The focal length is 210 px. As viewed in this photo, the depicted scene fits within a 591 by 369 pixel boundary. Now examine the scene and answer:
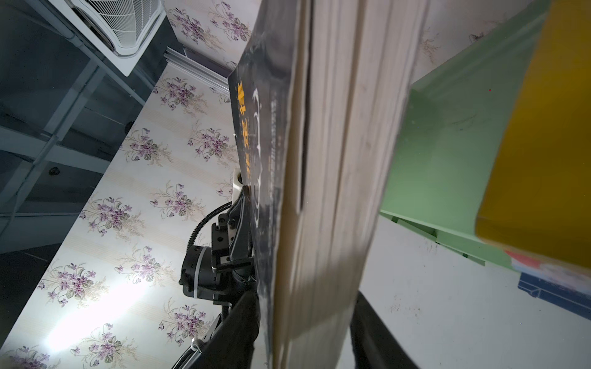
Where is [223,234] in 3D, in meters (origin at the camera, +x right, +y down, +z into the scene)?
(-0.104, 0.067, 0.290)

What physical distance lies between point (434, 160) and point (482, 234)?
0.140 metres

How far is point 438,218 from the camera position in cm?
18.2

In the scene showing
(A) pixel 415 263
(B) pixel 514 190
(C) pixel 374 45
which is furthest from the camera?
(A) pixel 415 263

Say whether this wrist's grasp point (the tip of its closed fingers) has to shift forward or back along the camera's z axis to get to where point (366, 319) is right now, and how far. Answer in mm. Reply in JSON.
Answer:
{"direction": "back", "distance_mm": 26}

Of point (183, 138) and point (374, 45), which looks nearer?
point (374, 45)

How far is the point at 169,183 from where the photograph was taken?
28.96 inches

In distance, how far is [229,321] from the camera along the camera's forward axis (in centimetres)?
7.3

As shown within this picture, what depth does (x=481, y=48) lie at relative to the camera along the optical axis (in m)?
0.217

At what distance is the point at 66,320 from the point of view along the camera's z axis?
62.8 centimetres

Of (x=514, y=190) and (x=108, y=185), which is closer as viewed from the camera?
(x=514, y=190)

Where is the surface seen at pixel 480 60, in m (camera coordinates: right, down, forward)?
(0.186, -0.118, 0.211)

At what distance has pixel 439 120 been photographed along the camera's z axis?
0.767 feet

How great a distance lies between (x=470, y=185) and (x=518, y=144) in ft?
0.274

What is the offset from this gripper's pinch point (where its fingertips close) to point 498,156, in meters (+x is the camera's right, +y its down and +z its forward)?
(0.097, -0.063, 0.005)

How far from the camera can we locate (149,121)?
741mm

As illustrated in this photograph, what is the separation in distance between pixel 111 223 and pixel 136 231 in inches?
3.07

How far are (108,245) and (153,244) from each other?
0.131 metres

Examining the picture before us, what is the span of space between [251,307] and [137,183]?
824 millimetres

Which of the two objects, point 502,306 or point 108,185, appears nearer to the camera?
point 502,306

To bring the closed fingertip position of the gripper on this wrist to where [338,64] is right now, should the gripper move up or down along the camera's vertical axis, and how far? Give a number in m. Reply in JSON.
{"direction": "up", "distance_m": 0.078}

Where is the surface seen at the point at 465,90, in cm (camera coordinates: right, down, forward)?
(17.3, -8.9, 21.4)

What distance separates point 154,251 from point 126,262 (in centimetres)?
8.5

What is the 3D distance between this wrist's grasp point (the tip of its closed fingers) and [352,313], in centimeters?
2.9

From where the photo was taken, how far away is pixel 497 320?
0.337 m

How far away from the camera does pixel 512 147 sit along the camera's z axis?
0.096 meters

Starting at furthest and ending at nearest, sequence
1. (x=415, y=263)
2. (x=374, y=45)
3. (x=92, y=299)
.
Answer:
(x=92, y=299) > (x=415, y=263) > (x=374, y=45)
